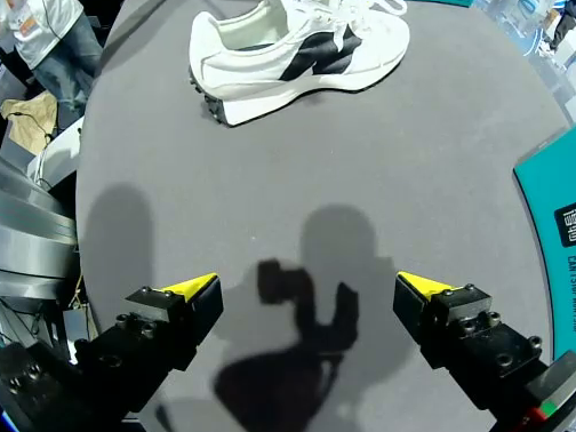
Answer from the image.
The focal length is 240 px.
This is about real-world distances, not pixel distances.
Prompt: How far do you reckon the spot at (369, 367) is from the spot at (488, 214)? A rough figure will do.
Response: 22 centimetres

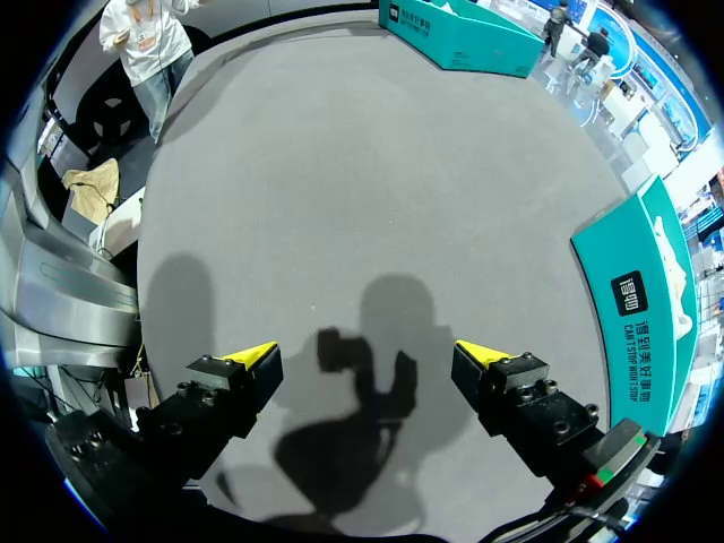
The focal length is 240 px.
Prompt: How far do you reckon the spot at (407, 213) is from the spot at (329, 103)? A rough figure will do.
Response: 23 centimetres

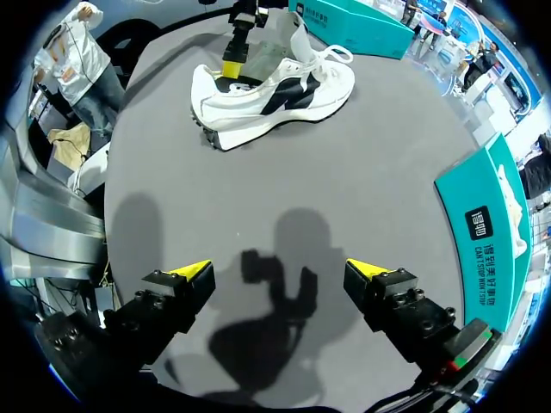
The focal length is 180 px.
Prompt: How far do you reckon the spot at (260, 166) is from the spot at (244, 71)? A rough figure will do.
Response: 15 centimetres

